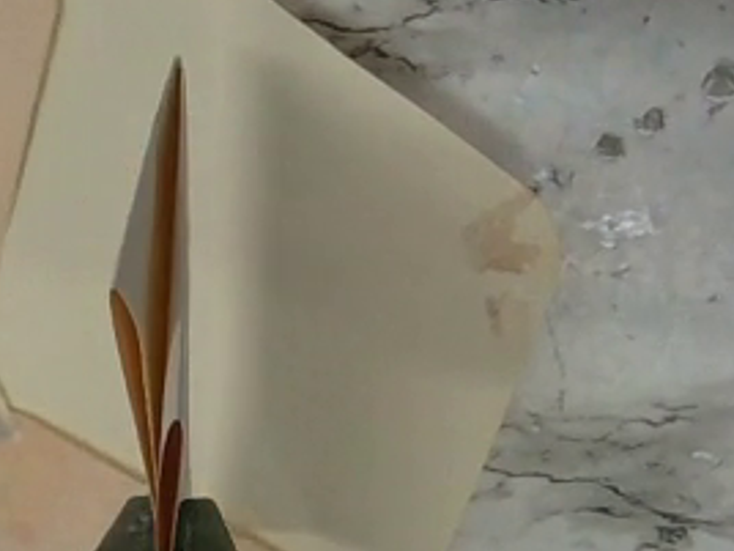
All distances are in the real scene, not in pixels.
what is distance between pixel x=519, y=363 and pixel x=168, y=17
89 mm.
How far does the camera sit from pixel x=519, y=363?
205 mm.
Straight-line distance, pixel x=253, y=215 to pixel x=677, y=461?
93 mm.
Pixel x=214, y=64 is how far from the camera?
188 mm.
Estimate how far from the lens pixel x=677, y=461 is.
210 mm.
